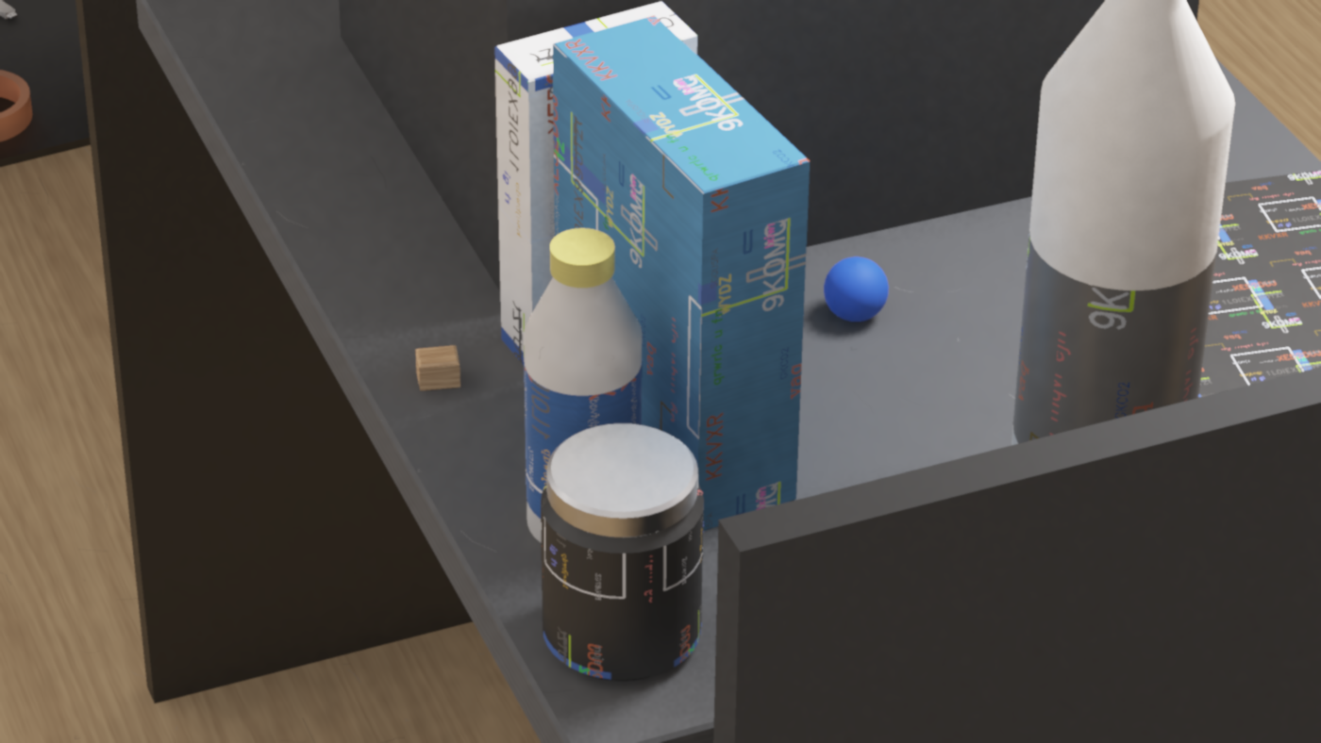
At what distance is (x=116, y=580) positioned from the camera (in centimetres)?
274.7

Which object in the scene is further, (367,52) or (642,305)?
(367,52)

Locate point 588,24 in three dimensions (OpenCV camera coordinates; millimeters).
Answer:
(-36, -173, 1778)

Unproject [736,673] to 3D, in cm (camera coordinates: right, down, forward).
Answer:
(2.8, 11.3, 133.6)

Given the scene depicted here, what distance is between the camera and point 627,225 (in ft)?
5.607

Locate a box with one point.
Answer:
(693, 248)

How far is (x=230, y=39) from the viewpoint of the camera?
211.0 cm

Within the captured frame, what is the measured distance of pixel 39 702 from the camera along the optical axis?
263.4 centimetres

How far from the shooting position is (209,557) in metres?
2.575

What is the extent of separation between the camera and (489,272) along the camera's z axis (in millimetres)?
1917

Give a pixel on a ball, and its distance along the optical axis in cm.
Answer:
(856, 288), 186.3 cm

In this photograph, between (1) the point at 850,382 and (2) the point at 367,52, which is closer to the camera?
(1) the point at 850,382

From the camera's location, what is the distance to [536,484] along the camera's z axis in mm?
1717

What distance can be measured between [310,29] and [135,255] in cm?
34.2

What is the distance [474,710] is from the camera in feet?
8.631

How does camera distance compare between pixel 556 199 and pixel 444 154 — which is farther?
pixel 444 154

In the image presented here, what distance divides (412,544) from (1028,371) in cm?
101.1

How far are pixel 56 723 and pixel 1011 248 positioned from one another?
3.218 feet

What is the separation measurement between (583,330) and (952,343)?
0.285 m
